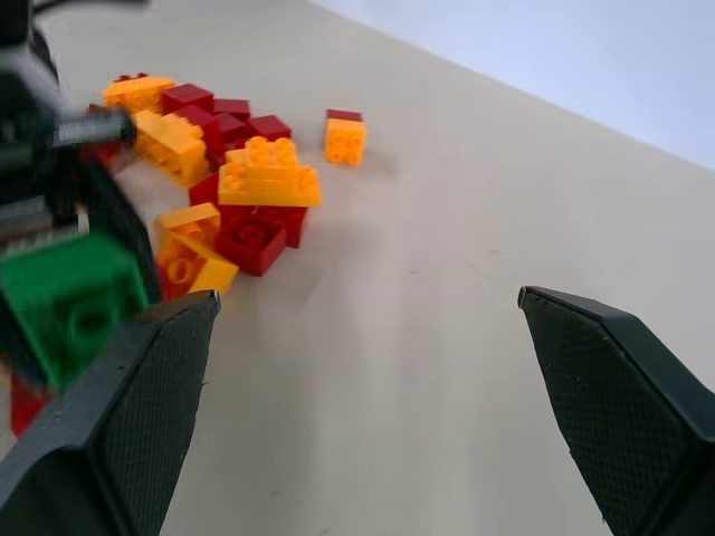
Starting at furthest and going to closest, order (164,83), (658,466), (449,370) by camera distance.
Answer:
(164,83) → (449,370) → (658,466)

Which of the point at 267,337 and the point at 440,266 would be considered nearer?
the point at 267,337

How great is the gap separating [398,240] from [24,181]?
21.6cm

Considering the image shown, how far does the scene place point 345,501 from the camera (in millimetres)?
177

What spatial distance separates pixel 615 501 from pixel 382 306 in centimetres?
19.2

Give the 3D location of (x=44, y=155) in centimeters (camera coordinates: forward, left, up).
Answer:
(14.0, 9.8, 3.5)

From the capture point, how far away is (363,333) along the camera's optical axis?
243 millimetres

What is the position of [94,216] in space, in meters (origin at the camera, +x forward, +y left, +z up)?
(0.151, 0.088, 0.017)

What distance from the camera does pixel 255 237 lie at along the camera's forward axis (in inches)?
10.40

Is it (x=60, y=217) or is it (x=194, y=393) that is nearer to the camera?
(x=194, y=393)

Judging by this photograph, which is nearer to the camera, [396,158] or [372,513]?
[372,513]

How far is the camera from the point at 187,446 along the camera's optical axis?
8.1 cm

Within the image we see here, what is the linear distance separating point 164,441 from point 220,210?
218 mm

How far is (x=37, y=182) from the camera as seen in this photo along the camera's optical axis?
0.143 m

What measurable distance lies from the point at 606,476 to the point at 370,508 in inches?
5.01

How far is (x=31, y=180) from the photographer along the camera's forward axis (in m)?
0.142

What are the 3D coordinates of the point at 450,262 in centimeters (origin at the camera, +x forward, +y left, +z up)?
(29.6, -6.6, 0.2)

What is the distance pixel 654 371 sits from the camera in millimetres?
64

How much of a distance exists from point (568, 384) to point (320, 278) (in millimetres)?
196

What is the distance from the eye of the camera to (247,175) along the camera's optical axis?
0.876 ft

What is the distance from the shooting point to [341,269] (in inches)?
10.94

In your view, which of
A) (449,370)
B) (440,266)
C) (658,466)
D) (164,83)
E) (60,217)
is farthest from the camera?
(164,83)
